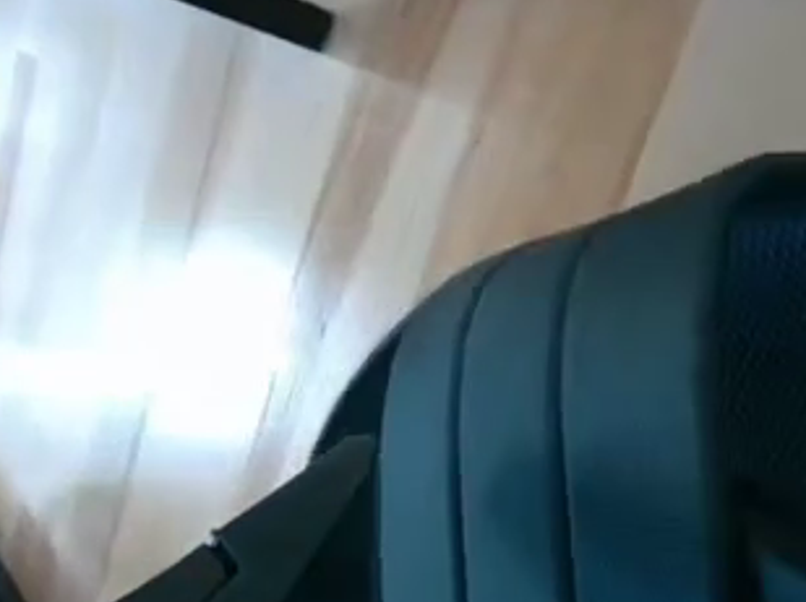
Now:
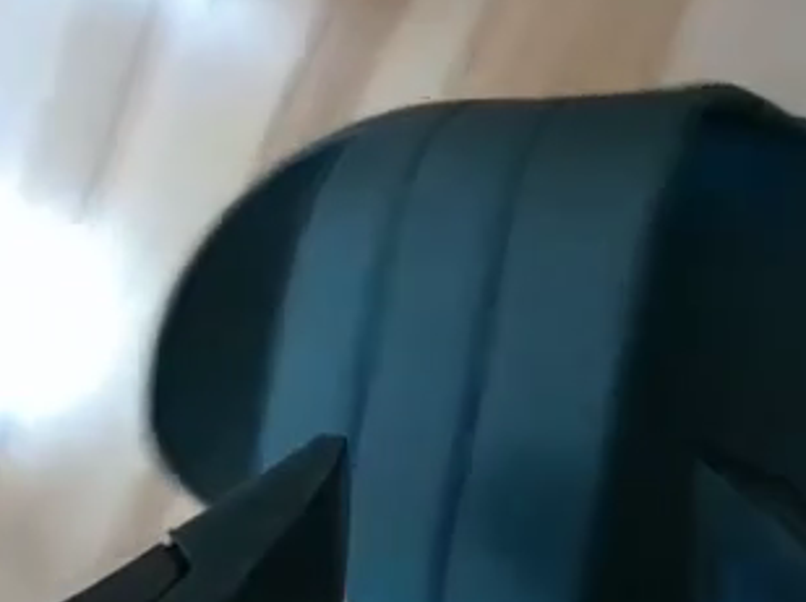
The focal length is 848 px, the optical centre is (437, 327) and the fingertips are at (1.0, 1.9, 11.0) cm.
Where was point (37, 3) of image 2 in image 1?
[144, 96]
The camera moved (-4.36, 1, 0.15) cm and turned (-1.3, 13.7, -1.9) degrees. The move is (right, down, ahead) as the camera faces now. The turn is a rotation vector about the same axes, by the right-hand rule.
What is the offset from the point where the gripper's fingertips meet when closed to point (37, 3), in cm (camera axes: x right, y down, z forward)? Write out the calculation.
Match in image 1: (144, 96)
Lens distortion: small
Without the rotation = (144, 96) rotated by (1.3, -13.7, 1.9) degrees = (-102, 31)
Parallax in x = -102 - 37 = -139 px
Pixels from centre = -102 - 437 = -539 px
Depth = (focal length * move right - pixels from centre * move ahead) / parallax = (848 * (-4.36) - (-539) * 0.15) / (-139) = (-3697.28 - (-80.85)) / (-139) = -3616.43 / (-139) = 26.0 cm
Right of the camera: about -12.4 cm
Down from the camera: about -10.0 cm
From the fingertips = (right, down, depth) - fingertips = (-12.4, -10.0, 26.0) - (1.0, 1.9, 11.0) = (-13.4, -11.9, 15.0) cm
Between the fingers? no
